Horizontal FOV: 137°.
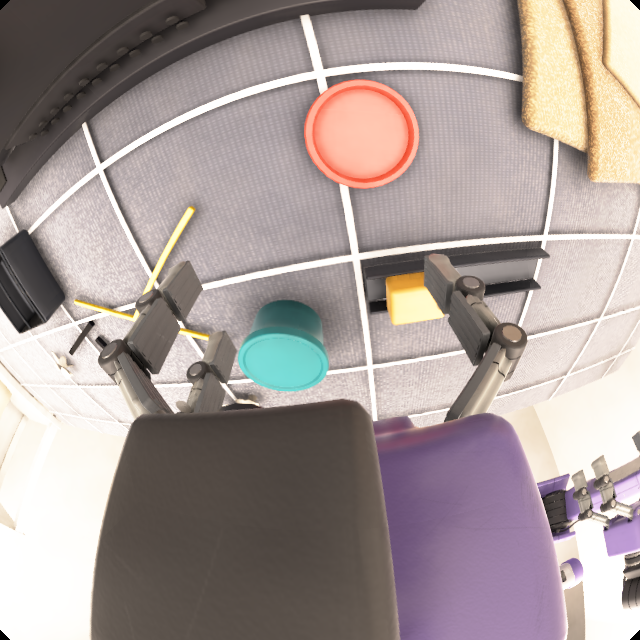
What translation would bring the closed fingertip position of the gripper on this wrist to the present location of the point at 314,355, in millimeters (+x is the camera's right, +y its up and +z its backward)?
(-2, -49, -80)

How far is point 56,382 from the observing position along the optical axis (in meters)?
0.420

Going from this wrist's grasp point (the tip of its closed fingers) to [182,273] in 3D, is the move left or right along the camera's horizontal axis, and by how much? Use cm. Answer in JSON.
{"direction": "left", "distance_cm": 7.0}

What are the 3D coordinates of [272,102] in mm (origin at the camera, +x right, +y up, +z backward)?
(-33, 153, -143)

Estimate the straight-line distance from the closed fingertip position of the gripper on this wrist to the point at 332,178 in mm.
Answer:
84

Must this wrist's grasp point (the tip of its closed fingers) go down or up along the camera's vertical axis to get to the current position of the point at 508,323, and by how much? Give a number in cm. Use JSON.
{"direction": "down", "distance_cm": 1.9}

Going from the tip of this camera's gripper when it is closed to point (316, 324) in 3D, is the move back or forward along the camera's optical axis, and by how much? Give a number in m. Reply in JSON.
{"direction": "forward", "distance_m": 0.101}

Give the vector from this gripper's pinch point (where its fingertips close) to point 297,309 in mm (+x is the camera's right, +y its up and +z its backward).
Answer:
(-18, -8, -96)

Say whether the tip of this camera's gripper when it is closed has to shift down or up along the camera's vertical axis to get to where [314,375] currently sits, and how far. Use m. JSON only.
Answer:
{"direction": "down", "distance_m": 0.071}

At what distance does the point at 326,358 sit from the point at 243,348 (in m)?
0.073

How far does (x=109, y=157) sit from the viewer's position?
15.3 cm

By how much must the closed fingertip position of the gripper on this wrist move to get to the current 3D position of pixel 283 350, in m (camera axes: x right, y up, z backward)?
(-0.029, -0.044, -0.076)

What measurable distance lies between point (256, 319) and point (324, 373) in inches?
3.25

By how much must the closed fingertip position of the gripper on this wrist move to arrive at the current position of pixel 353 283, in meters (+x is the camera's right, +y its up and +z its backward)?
(0.034, 0.016, -0.093)

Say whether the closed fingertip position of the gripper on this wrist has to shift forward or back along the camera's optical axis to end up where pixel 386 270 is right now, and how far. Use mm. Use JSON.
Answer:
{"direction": "forward", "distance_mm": 61}

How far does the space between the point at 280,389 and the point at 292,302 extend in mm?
90

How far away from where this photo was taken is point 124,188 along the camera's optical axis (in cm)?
17.5

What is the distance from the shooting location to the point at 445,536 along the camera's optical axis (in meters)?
0.026

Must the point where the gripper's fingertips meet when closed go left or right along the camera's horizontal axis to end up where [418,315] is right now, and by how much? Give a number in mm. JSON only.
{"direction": "right", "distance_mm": 83}

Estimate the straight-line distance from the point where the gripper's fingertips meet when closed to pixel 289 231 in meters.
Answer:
0.084
